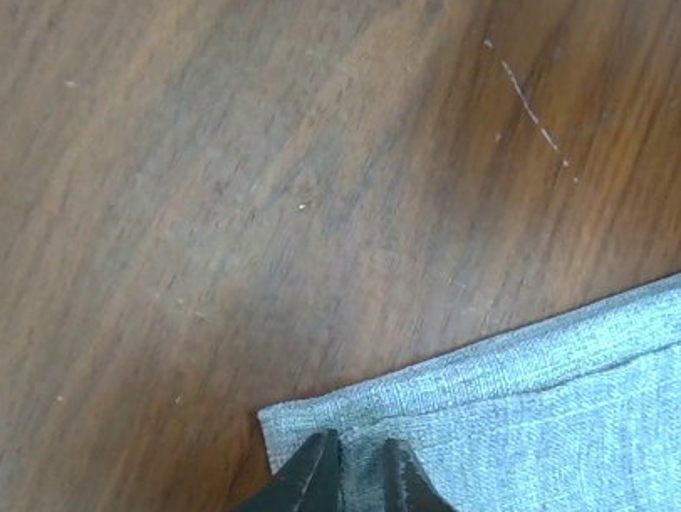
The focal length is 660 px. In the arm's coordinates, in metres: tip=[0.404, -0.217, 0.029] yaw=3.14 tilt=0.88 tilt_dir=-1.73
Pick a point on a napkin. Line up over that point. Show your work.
Napkin: at (655, 440)
Spot straight below the gripper: (353, 445)
Gap right in the picture ≈ 0.081 m
Gap up in the picture ≈ 0.000 m
Picture right, in the arm's axes = (cos(yaw), sin(yaw)) = (cos(3.14), sin(3.14)) = (-1.000, 0.002)
Picture up, in the arm's axes = (-sin(yaw), cos(yaw)) = (-0.002, -1.000)
Move = gap right × picture right + gap up × picture up = 0.081 × (-1.000, 0.002) + 0.000 × (-0.002, -1.000) = (-0.081, 0.000) m
Goal = tip + move = (0.404, -0.217) + (-0.081, 0.000) = (0.323, -0.217) m
Distance to move = √((-0.081)² + 0.000²) = 0.081 m
Lined up to begin with (within 0.02 m)? 0.081 ≥ 0.02, so no
